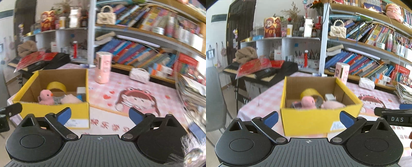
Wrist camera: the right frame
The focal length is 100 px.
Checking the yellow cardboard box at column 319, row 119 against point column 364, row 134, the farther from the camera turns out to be the yellow cardboard box at column 319, row 119.
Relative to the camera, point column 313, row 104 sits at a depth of 12.2 in.
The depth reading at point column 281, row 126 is 11.7 in.
